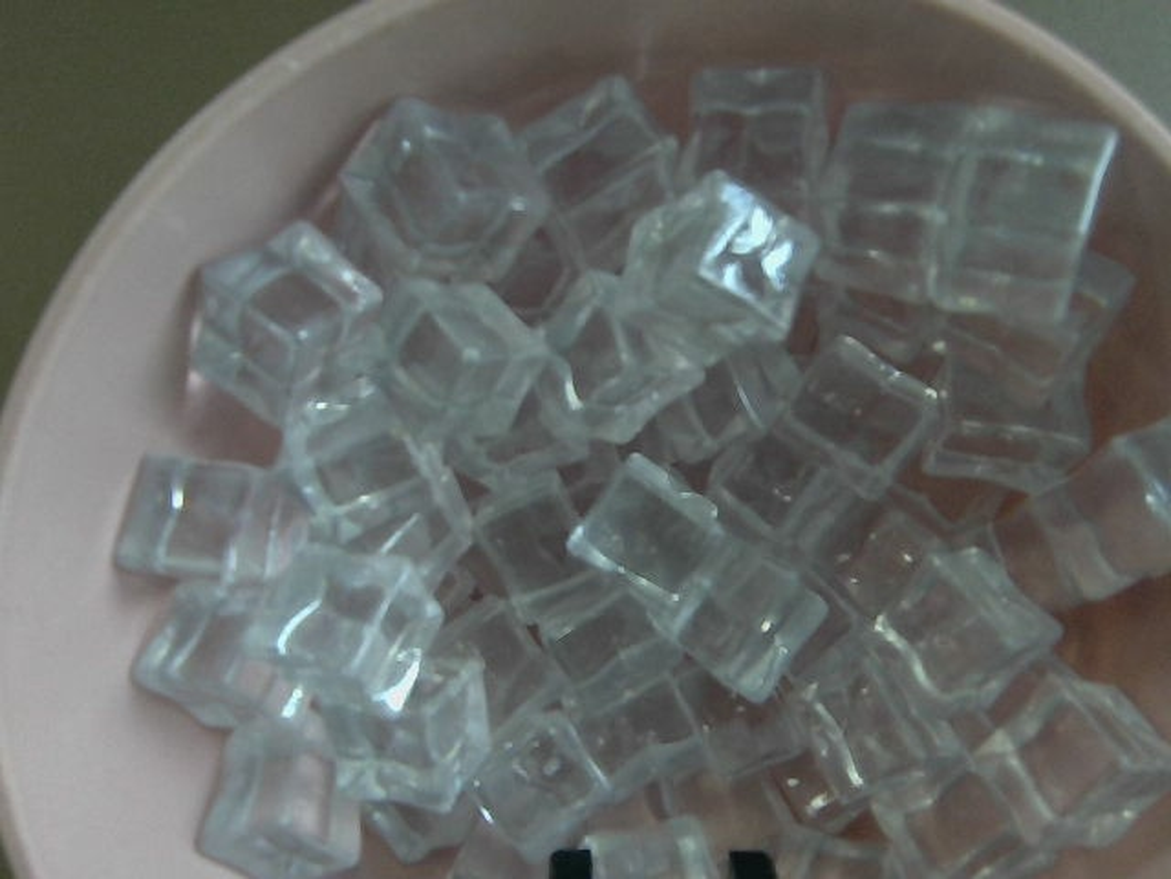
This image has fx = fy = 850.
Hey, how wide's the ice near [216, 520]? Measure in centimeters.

Looks like 2.0cm.

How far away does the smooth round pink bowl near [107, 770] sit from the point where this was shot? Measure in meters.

It's 0.134m away.

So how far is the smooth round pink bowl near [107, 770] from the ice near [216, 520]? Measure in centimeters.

Roughly 4.2cm in a straight line.

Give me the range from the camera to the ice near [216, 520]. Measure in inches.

Roughly 5.6in from the viewpoint.

